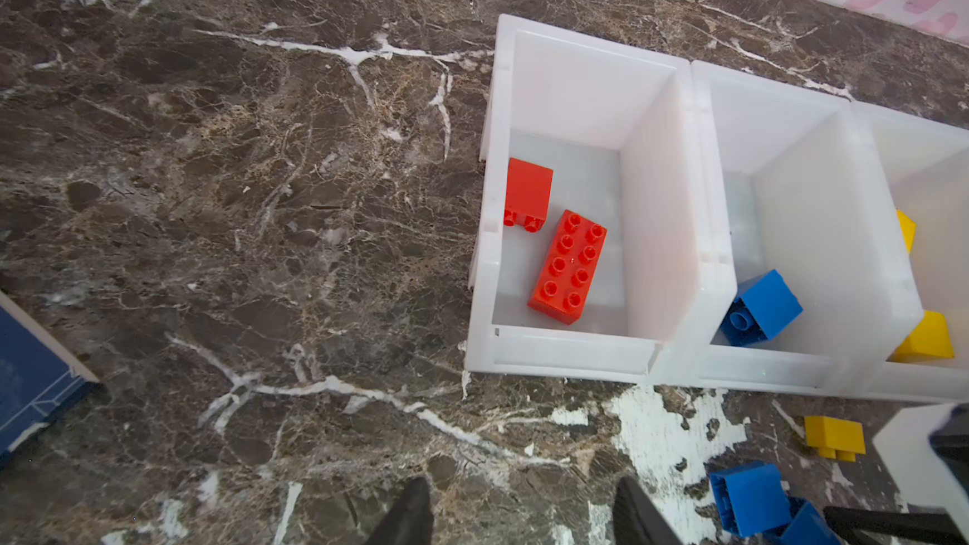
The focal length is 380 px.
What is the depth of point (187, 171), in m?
0.228
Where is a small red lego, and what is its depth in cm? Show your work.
Location: (558, 297)
Edges: (551, 316), (589, 220)
Apparent size = sqrt((589 - 551)^2 + (316 - 220)^2) = 103 px
Real size ≈ 6.7 cm
Distance from the camera = focal length * real size / apparent size = 380 * 6.7 / 103 = 24.7 cm
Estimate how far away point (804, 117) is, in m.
0.257
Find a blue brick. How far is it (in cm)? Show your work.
Location: (748, 490)
Edges: (717, 508), (782, 489)
Apparent size = sqrt((782 - 717)^2 + (508 - 489)^2) = 68 px
Real size ≈ 4.2 cm
Distance from the camera = focal length * real size / apparent size = 380 * 4.2 / 68 = 23.5 cm
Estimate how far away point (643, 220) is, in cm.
25.0
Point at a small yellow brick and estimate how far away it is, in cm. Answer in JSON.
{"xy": [926, 346], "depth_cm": 26.7}
